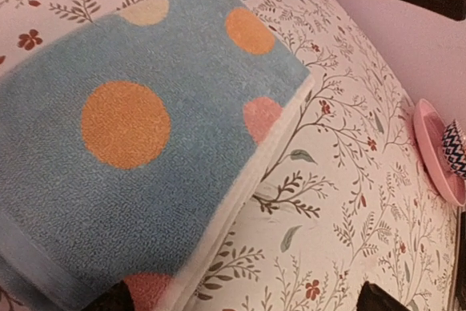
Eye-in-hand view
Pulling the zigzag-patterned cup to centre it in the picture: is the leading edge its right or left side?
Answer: Left.
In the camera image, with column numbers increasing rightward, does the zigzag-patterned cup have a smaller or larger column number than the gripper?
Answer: Larger.
